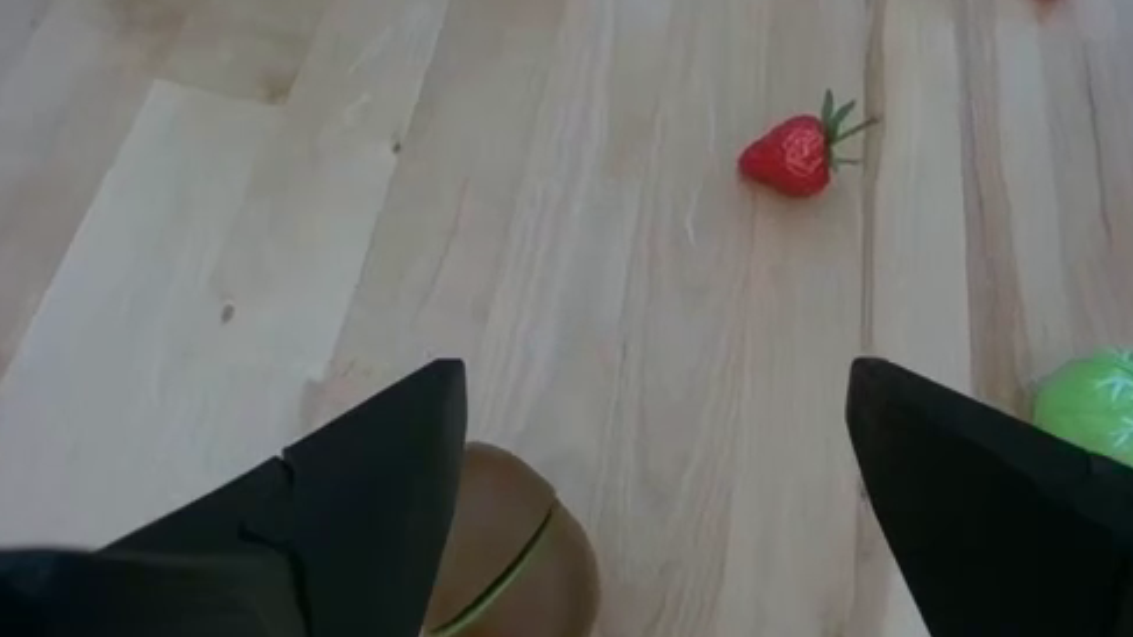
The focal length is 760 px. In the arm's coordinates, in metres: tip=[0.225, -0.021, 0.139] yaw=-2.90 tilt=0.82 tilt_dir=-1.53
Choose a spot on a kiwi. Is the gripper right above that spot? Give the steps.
Kiwi: at (510, 587)
Where the gripper would land: (553, 506)
Error right in the picture ≈ -0.011 m
Error up in the picture ≈ -0.021 m
Picture right, in the arm's axes = (cos(yaw), sin(yaw)) = (cos(-2.90), sin(-2.90)) = (-0.971, -0.239)
Picture up, in the arm's axes = (-sin(yaw), cos(yaw)) = (0.239, -0.971)
Move = error right × picture right + error up × picture up = -0.011 × (-0.971, -0.239) + (-0.021) × (0.239, -0.971) = (0.006, 0.023) m
Goal = tip + move = (0.225, -0.021) + (0.006, 0.023) = (0.231, 0.002) m
Length of the move = √(0.006² + 0.023²) = 0.024 m
Lined up (within 0.02 m)? 0.024 ≥ 0.02, so no
